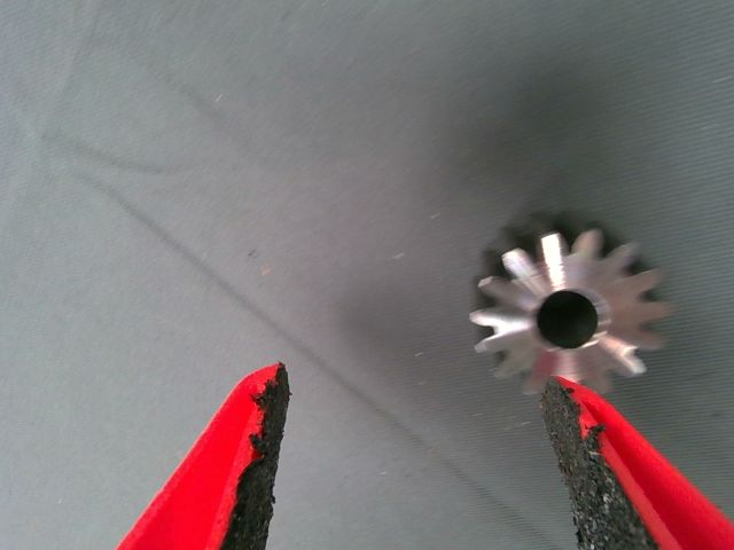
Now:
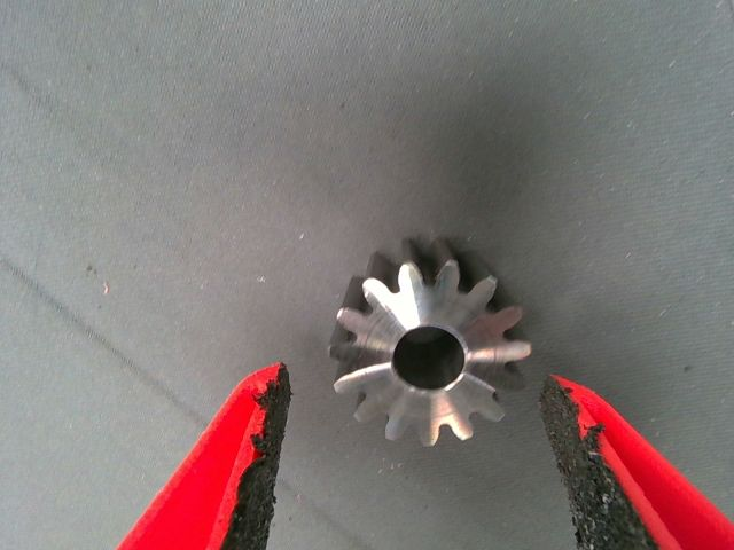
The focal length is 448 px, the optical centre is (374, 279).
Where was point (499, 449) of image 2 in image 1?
[624, 409]
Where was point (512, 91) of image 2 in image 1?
[639, 63]
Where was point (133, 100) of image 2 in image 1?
[286, 106]
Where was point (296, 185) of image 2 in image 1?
[429, 169]
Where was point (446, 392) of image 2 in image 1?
[581, 351]
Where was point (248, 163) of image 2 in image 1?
[386, 153]
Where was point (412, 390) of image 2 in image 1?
[549, 350]
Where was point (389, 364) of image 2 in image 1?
[531, 325]
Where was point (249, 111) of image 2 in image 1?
[386, 106]
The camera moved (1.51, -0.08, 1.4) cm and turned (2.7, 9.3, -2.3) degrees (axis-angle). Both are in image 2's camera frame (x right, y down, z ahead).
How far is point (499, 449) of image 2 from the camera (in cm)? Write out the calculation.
In image 1: (624, 409)
Lens distortion: small
Corrected for the turn = (624, 409) rotated by (-2.7, -9.3, 2.3) degrees = (533, 430)
Parallax in x = 533 − 499 = 34 px
Pixels from centre = 533 − 374 = 159 px
Depth = (focal length × move right − pixels from centre × move ahead) / parallax = (448 × 1.51 − 159 × 1.4) / 34 = (676.48 − 222.6) / 34 = 453.88 / 34 = 13.3 cm
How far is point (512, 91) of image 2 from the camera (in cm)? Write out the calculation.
In image 1: (639, 63)
Lens distortion: small
Corrected for the turn = (639, 63) rotated by (-2.7, -9.3, 2.3) degrees = (552, 112)
Parallax in x = 552 − 512 = 40 px
Pixels from centre = 552 − 374 = 178 px
Depth = (focal length × move right − pixels from centre × move ahead) / parallax = (448 × 1.51 − 178 × 1.4) / 40 = (676.48 − 249.2) / 40 = 427.28 / 40 = 10.7 cm
